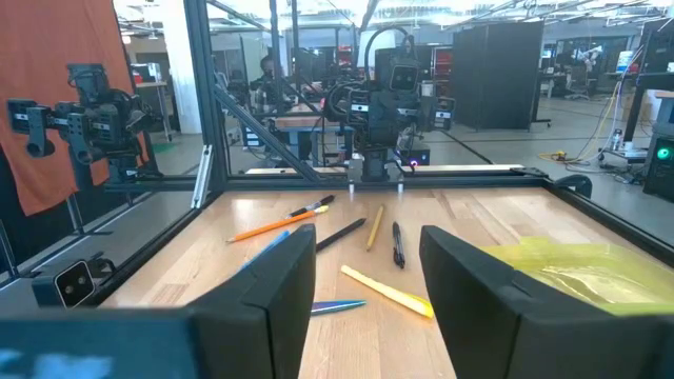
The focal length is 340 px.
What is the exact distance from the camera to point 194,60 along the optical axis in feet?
2.233

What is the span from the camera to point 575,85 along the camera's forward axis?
4463mm

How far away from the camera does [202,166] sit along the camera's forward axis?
0.717 metres

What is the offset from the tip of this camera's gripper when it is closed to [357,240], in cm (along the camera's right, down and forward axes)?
(2.3, 6.1, 42.5)

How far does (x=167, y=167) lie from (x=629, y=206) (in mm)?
3834

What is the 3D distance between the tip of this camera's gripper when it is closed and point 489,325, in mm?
48

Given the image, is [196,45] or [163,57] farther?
[163,57]

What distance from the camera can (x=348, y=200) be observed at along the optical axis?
0.697 m

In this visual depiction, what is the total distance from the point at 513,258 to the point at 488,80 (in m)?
4.605

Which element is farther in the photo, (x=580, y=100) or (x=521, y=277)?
(x=580, y=100)

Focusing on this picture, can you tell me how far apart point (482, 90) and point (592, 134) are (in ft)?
4.624

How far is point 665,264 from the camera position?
17.50 inches

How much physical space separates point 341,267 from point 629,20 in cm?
538.1

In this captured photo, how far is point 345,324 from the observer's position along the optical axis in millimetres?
353

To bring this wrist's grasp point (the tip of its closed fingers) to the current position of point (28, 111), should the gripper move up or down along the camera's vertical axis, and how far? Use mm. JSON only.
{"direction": "up", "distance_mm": 157}

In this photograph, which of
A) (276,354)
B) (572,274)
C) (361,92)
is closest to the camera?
(276,354)

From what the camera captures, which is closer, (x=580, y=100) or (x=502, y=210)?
(x=502, y=210)

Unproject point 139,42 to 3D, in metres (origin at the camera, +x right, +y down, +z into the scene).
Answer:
(-2.371, -1.773, 4.039)

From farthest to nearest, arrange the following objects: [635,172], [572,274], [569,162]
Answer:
[569,162] → [635,172] → [572,274]

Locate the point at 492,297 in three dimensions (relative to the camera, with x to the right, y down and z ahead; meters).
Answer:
(0.030, 0.021, 0.065)

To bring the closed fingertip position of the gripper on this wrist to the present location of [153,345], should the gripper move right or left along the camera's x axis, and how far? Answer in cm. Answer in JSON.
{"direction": "left", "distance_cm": 2.9}

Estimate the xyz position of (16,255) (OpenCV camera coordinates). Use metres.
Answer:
(-1.761, 0.360, 1.845)

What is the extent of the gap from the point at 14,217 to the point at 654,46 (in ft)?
16.287

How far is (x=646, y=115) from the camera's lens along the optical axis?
3.302 metres

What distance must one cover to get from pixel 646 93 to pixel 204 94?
13.919 feet

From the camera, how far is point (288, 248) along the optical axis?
0.283 ft

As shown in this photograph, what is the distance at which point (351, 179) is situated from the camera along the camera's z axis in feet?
2.488
